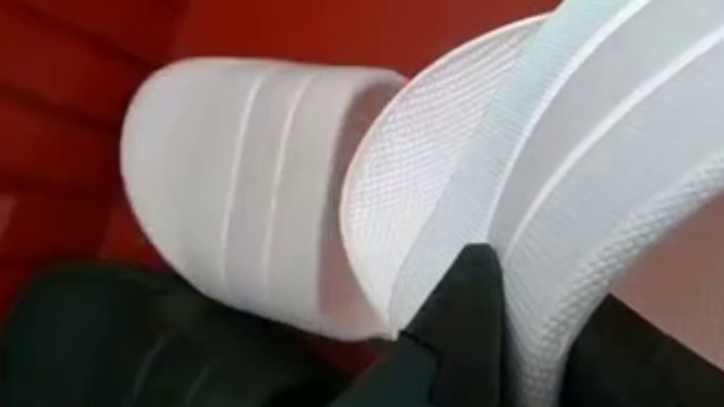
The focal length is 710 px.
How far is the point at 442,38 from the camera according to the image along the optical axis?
30.1 cm

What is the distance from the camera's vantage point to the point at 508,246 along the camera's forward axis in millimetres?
98

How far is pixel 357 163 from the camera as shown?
16.6cm

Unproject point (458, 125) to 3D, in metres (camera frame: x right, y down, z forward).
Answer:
(0.021, -0.017, 0.151)

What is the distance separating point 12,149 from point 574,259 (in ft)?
0.876

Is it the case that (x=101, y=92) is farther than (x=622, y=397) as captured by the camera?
Yes

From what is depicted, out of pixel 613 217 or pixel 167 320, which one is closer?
pixel 613 217

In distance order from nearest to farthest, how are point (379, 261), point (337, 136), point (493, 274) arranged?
point (493, 274)
point (379, 261)
point (337, 136)

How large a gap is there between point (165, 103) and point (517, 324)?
261 millimetres

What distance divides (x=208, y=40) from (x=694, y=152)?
0.991 ft

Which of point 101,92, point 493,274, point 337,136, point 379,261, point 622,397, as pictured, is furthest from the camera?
point 101,92

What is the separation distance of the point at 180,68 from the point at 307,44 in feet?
0.186

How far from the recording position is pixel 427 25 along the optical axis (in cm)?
30.4

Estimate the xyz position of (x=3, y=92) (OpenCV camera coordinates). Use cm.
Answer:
(-13.4, -4.2, 28.2)

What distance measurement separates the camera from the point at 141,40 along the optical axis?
0.334 m

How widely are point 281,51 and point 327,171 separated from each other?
0.097m

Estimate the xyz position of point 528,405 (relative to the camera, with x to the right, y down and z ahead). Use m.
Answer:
(0.019, 0.023, 0.082)

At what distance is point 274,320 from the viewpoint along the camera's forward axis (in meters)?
0.277

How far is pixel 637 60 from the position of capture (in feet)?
0.317

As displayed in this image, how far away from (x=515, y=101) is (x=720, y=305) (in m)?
0.057

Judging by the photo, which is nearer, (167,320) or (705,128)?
(705,128)

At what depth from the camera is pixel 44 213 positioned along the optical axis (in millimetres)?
315

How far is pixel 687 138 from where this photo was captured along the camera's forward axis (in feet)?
0.257
